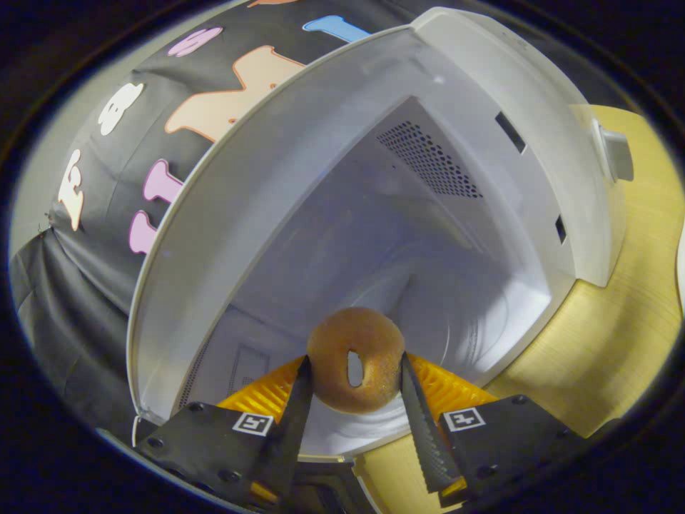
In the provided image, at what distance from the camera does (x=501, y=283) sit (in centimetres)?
16.7

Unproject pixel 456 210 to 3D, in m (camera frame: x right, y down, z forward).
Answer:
(0.077, -0.036, 0.138)

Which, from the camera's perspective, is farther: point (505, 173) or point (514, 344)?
point (514, 344)

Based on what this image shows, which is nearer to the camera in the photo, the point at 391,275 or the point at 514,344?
the point at 514,344

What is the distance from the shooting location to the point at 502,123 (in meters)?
0.065

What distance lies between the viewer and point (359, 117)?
5.9cm

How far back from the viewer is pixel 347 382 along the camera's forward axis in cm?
11.4

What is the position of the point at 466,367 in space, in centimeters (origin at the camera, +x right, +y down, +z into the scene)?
(10.0, 10.1, 14.4)

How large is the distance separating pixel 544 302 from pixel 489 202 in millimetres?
111

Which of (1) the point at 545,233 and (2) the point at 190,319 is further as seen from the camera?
(1) the point at 545,233

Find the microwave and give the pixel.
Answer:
(394, 235)

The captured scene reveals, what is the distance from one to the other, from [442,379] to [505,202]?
0.105 m

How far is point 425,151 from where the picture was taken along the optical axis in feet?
0.317

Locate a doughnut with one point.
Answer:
(356, 368)

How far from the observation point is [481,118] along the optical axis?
6.4 cm

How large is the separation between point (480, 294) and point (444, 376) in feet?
0.381

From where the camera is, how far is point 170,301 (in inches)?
2.62

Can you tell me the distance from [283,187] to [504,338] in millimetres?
186

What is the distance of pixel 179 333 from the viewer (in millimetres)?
72
